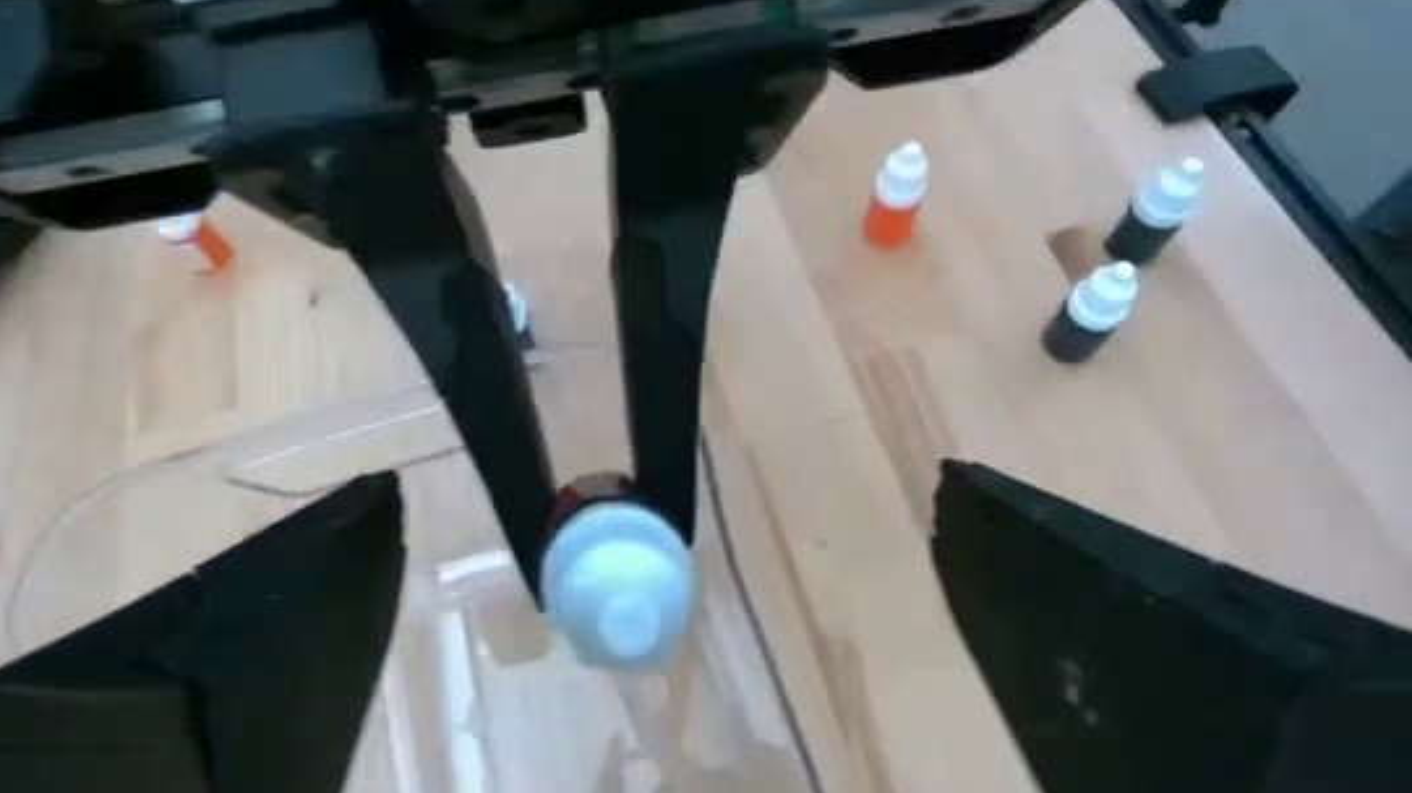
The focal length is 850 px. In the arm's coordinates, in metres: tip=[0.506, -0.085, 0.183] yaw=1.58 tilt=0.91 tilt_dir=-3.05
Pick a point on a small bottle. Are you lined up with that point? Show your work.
Small bottle: pixel (1094, 309)
Going straight down, the gripper lands at: (664, 514)
Offset right in the picture ≈ 0.145 m
Offset up in the picture ≈ 0.116 m
Picture right, in the arm's axes = (cos(yaw), sin(yaw)) = (cos(1.58), sin(1.58)) = (-0.009, 1.000)
Picture up, in the arm's axes = (-sin(yaw), cos(yaw)) = (-1.000, -0.009)
Move = offset right × picture right + offset up × picture up = 0.145 × (-0.009, 1.000) + 0.116 × (-1.000, -0.009) = (-0.117, 0.144) m
New position = tip + move = (0.506, -0.085) + (-0.117, 0.144) = (0.389, 0.059) m
Distance to move = √((-0.117)² + 0.144²) = 0.186 m
Lined up (within 0.02 m)? 0.186 ≥ 0.02, so no
